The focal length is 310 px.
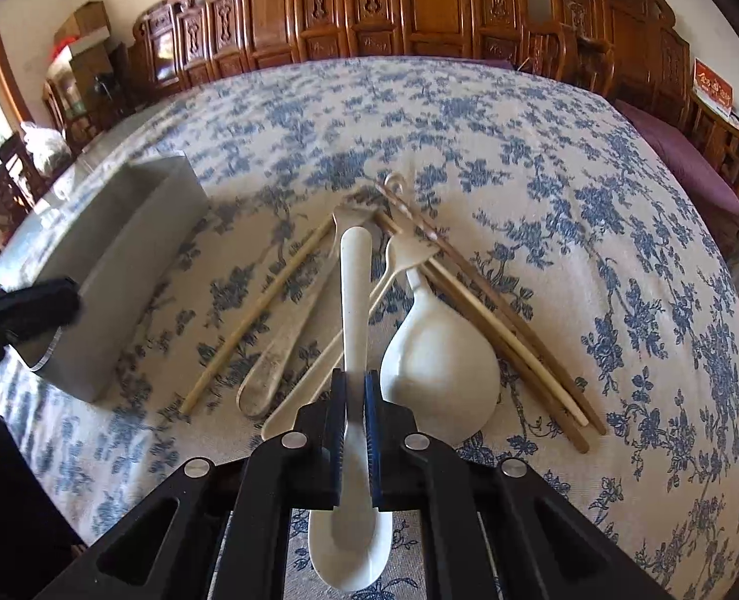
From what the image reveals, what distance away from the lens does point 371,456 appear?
0.250 feet

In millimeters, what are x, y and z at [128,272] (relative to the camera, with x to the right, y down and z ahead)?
(-161, -19, 163)

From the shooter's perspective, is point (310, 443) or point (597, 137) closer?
point (310, 443)

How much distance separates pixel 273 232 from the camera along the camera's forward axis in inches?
8.36

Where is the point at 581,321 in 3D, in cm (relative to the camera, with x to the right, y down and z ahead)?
(12.3, 1.2, 15.1)

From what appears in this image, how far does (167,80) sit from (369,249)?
1926mm

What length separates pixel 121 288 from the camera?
159 mm

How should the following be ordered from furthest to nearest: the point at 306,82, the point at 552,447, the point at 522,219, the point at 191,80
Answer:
the point at 191,80
the point at 306,82
the point at 522,219
the point at 552,447

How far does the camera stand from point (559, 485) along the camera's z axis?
0.105m

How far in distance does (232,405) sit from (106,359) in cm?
10.5

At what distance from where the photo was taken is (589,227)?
0.193 m

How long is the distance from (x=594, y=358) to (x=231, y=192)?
0.302 m

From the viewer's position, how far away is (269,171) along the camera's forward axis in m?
0.263

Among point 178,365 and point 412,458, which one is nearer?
point 412,458

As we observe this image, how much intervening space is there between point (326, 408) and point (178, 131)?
0.543m

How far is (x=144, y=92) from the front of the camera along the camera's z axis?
118.8 centimetres

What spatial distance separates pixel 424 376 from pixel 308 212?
151mm

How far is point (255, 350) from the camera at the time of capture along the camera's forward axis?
0.524ft

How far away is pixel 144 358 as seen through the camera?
0.529 ft

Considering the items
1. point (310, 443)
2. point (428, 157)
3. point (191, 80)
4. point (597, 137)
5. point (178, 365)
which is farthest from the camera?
point (191, 80)

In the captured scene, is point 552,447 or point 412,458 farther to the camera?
point 552,447

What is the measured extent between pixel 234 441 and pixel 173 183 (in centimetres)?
18.6

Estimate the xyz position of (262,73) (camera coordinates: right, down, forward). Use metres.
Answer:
(-0.239, -0.528, 0.553)
